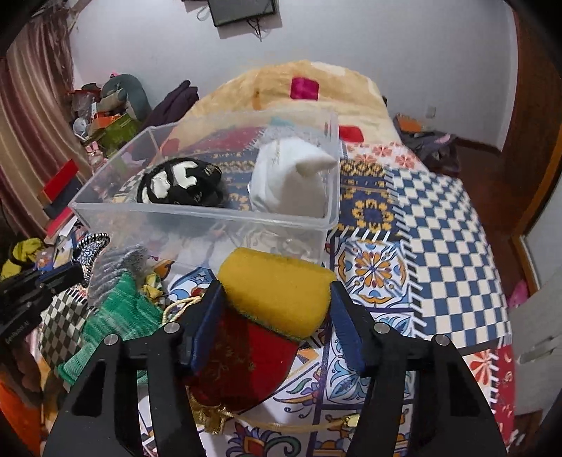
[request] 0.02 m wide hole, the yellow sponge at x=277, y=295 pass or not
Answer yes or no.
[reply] no
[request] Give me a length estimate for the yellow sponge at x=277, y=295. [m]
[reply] Maybe 0.064 m.
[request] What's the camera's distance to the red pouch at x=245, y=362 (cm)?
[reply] The camera is 10.6 cm from the red pouch at x=245, y=362.
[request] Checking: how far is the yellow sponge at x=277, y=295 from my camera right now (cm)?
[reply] It's 11.0 cm away.
